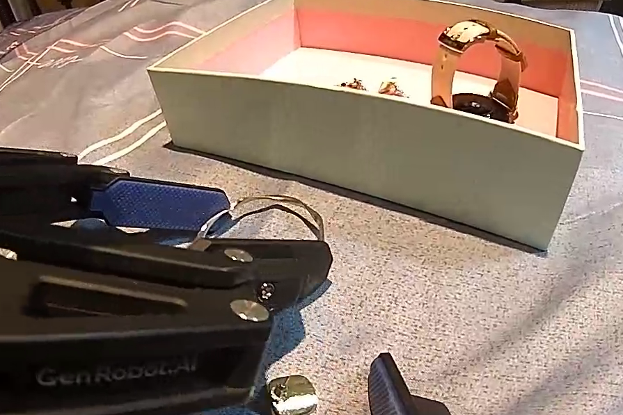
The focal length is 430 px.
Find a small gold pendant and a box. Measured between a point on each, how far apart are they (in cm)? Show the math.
Small gold pendant: at (293, 395), depth ≈ 11.6 cm
Box: at (372, 145), depth ≈ 15.7 cm
Offset in the image plane ≈ 8.7 cm
Depth offset = 15.7 - 11.6 = 4.1 cm
Distance = √(offset in the image plane² + depth offset²) = √(8.7² + 4.1²) = 9.6 cm
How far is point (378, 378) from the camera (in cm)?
10.4
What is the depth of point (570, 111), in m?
0.146
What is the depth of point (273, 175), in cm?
19.4
